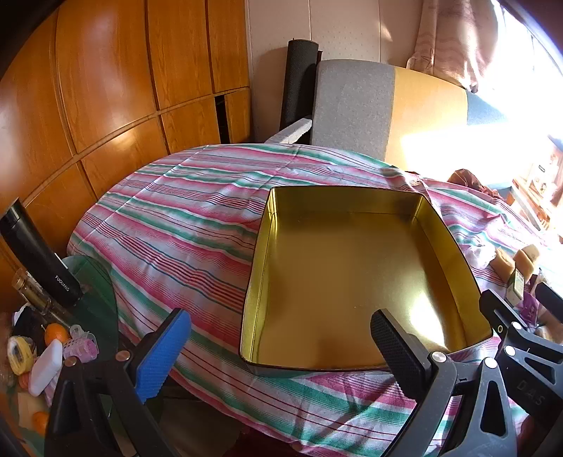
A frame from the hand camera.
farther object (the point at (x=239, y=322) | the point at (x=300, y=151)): The point at (x=300, y=151)
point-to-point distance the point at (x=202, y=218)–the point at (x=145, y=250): 12.1 cm
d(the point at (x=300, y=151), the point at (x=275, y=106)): 92.5 cm
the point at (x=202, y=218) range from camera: 38.3 cm
